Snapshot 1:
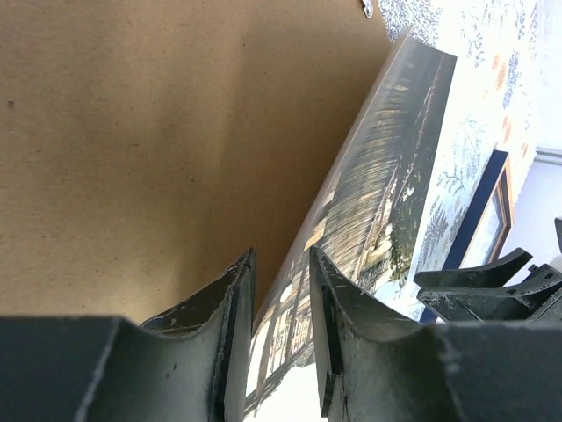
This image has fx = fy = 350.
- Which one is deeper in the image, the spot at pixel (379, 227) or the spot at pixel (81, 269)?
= spot at pixel (379, 227)
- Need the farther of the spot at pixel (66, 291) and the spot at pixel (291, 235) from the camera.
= spot at pixel (291, 235)
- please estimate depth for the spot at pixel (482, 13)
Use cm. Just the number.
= 31.7
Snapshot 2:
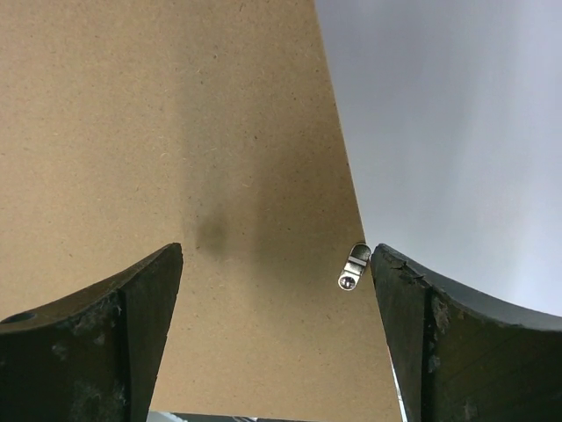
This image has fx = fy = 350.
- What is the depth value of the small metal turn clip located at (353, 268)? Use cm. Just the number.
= 14.2
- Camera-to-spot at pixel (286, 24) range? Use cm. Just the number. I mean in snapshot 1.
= 15.5
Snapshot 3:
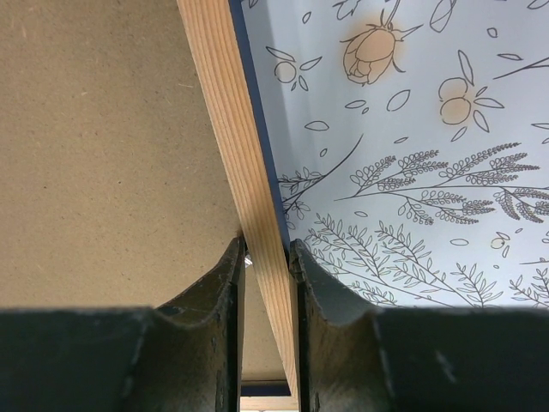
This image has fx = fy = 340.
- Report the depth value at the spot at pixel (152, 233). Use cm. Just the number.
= 16.1
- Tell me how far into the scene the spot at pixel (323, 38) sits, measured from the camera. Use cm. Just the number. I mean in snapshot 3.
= 11.5
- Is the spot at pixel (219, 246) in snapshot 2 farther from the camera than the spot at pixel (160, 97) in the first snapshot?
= Yes.
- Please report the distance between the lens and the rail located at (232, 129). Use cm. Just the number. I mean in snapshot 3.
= 12.5
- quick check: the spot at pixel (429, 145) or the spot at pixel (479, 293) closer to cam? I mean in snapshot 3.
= spot at pixel (429, 145)
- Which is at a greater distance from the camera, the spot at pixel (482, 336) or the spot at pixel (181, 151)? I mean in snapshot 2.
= spot at pixel (181, 151)
